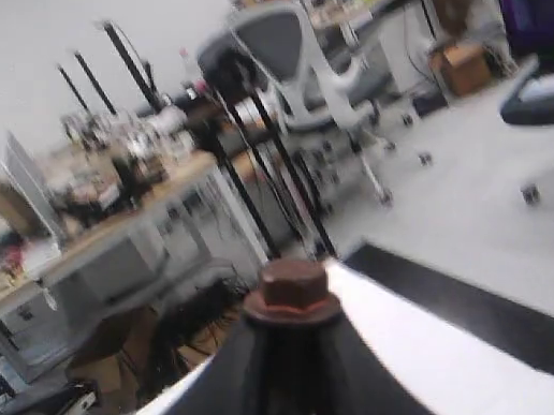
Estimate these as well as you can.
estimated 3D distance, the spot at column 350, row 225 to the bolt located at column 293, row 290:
2.54 m.
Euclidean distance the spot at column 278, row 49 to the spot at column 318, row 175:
1.00 m.
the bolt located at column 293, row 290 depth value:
0.10 m.
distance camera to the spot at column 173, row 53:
4.79 m.
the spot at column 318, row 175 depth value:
3.29 m.
